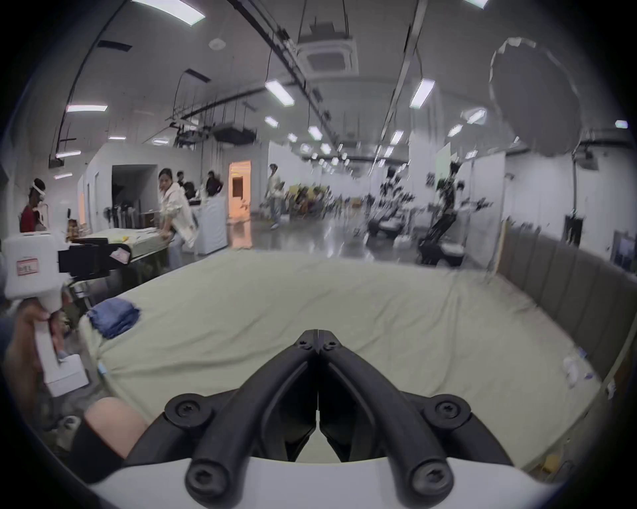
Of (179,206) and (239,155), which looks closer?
(179,206)

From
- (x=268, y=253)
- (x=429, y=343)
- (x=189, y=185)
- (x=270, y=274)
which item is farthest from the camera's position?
(x=189, y=185)

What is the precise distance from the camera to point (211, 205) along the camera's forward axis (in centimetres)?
249.9

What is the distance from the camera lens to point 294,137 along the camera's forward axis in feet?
24.596

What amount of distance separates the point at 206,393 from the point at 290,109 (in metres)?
9.313

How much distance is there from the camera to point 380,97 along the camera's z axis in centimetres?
547.7

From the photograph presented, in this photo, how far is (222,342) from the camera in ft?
1.396

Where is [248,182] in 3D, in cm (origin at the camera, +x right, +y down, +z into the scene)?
(-290.5, -303.8, 720.7)

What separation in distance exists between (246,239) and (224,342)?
11.738ft

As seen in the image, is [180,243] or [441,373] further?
[180,243]

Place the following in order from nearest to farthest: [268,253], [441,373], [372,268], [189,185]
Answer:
[441,373] → [372,268] → [268,253] → [189,185]

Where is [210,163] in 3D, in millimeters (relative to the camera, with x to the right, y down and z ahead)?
(-4457, -3766, 6406)

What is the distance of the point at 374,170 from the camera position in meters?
7.261

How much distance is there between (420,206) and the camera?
11.757ft

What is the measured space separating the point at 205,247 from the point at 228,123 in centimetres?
534.9

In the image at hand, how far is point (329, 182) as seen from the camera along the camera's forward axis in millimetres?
7793

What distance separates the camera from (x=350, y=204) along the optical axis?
7732 millimetres

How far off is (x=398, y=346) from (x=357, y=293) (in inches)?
12.41

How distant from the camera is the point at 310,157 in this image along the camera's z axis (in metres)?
7.724

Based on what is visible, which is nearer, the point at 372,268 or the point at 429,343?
the point at 429,343

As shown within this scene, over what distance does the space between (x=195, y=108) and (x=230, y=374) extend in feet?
28.735

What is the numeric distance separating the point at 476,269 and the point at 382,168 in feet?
20.405

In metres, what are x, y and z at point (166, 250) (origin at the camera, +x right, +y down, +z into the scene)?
(-1.438, -0.047, 1.418)
